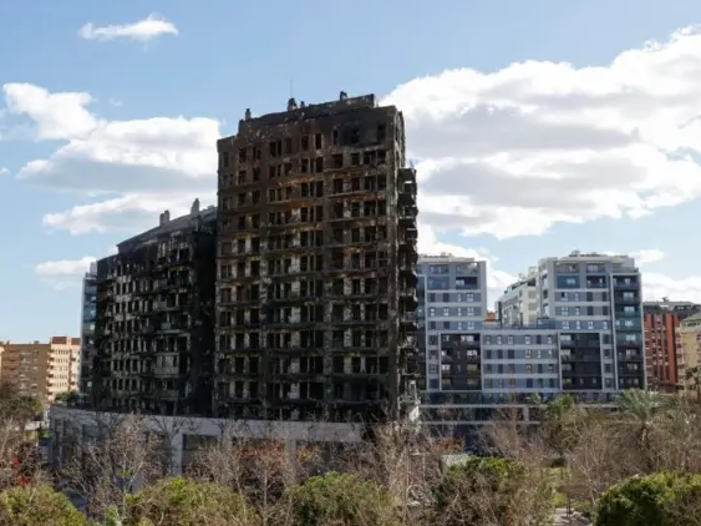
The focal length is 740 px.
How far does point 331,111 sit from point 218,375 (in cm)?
2918

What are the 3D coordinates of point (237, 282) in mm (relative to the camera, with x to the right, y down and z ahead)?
(-11628, 1974, 75635)

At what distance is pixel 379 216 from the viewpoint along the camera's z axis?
68.2 m

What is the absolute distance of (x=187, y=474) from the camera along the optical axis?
63.4 metres

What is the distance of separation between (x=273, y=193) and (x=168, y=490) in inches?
1683

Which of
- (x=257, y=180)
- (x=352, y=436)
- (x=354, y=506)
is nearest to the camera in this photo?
(x=354, y=506)

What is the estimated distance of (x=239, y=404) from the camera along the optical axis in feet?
239

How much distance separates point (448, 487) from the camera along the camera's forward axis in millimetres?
39215

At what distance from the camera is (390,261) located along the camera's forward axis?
67.1 m

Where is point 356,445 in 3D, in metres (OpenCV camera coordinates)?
(0.53, 15.52, 62.72)

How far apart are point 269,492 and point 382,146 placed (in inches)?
1282

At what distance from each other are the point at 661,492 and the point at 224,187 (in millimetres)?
57212

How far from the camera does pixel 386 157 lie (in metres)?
68.9

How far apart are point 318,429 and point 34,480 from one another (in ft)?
74.9

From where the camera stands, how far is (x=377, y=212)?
68.4 metres

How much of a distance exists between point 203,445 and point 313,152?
29989 millimetres

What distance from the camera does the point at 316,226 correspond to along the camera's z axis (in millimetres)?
71127

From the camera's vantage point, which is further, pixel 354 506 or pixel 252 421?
pixel 252 421

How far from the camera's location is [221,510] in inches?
1336

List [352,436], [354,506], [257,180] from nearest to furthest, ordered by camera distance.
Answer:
[354,506]
[352,436]
[257,180]

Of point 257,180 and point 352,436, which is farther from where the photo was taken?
point 257,180

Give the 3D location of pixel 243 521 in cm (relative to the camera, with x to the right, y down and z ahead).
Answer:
(-486, 1173, 3347)

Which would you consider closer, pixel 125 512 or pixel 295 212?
pixel 125 512
